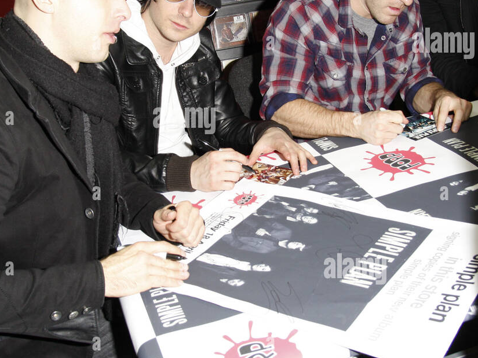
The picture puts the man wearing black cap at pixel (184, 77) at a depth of 1.89 metres.
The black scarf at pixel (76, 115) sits 1.32 metres from the camera.
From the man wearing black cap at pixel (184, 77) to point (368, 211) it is 0.81 metres.
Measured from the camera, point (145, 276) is 1.12 metres away.
